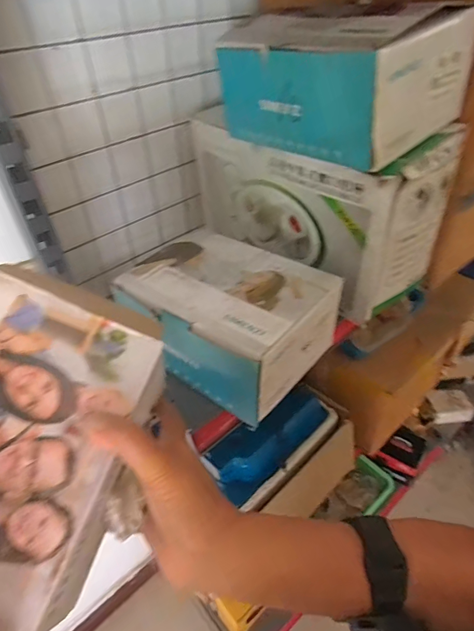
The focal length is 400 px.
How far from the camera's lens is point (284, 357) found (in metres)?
0.38

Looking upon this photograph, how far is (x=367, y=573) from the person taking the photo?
0.25m

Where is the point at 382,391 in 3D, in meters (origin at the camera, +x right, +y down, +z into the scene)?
(0.279, 0.147, 0.767)

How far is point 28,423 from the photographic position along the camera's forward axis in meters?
0.24

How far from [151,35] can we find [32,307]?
0.40 m

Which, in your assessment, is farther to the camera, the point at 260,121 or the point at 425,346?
the point at 425,346

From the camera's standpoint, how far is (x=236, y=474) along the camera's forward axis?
665 mm

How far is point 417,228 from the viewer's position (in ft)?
1.45

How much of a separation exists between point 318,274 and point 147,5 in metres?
0.38

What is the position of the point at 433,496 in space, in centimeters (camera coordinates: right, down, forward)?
(76.3, 70.2, 154.8)

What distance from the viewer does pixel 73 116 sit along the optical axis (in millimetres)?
463

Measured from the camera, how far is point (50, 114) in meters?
0.44

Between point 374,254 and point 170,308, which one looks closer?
point 170,308

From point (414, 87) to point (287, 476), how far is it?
587 mm

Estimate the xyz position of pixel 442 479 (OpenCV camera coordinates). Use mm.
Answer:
(808, 650, 1573)

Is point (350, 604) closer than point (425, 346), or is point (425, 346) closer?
point (350, 604)

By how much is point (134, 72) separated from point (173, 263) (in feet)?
0.82

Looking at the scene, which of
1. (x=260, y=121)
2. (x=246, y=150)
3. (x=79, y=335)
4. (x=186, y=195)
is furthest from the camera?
(x=186, y=195)

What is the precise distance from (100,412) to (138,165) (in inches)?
16.22

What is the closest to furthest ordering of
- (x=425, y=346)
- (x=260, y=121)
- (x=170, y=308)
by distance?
(x=170, y=308)
(x=260, y=121)
(x=425, y=346)

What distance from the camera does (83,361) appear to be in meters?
0.26

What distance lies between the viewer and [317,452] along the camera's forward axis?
714 millimetres

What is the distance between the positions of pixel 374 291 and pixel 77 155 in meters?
0.39
